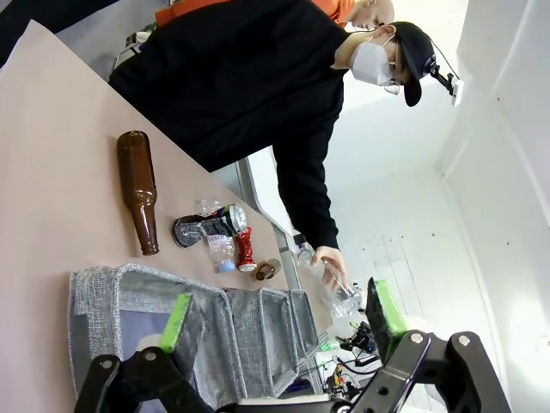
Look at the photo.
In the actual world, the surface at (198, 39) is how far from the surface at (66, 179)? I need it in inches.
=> Roughly 17.9 in.
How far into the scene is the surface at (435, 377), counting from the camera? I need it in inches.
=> The camera is 3.5 in from the surface at (435, 377).
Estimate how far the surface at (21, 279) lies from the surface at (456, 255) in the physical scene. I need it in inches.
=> I get 154.7 in.
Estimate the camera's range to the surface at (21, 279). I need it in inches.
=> Approximately 8.9 in.
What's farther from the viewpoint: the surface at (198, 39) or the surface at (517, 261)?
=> It would be the surface at (517, 261).
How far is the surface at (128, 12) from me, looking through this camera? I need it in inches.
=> About 79.0 in from the camera.
